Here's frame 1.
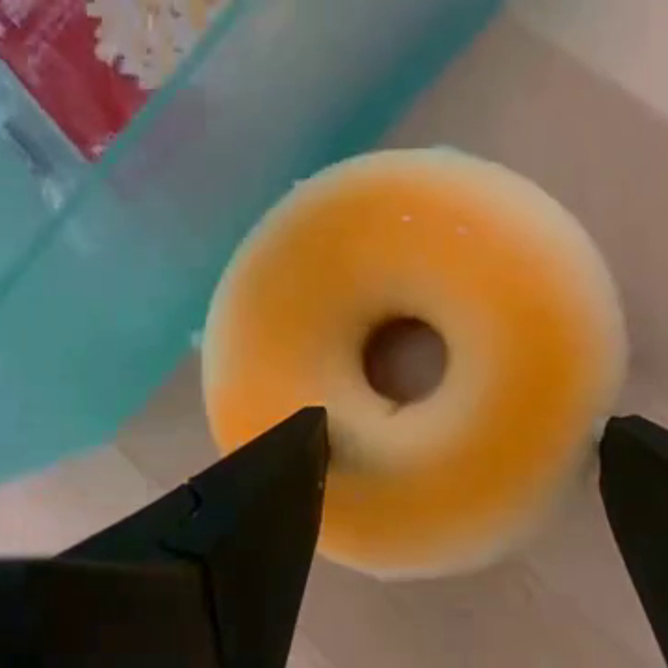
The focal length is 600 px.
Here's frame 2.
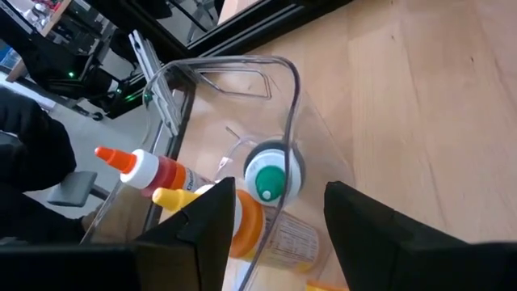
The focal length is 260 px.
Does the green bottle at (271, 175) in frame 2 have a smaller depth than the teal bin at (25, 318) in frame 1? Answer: nope
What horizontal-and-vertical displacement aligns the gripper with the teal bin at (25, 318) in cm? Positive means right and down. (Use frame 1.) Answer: (-7, -2)
